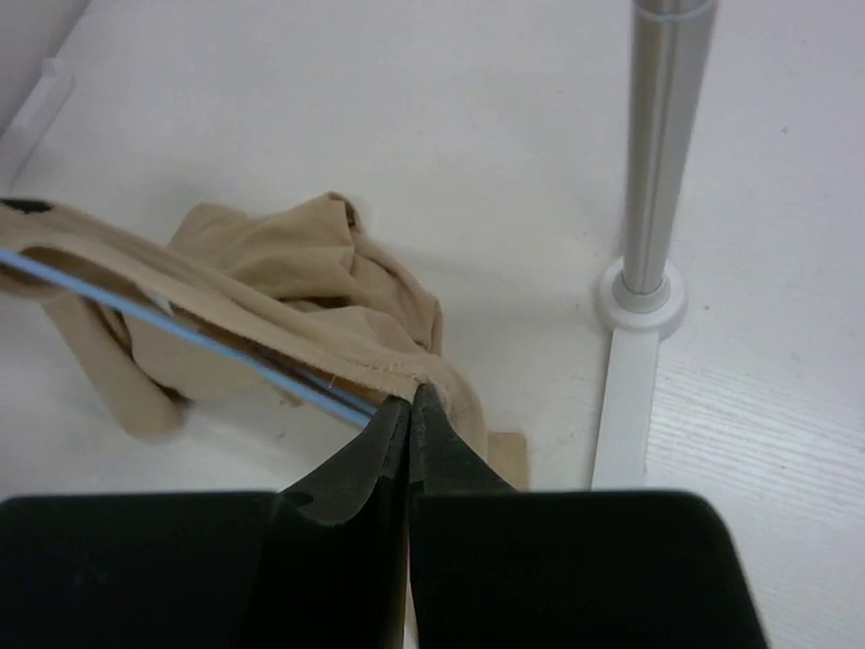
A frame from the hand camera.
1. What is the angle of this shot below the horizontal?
66°.
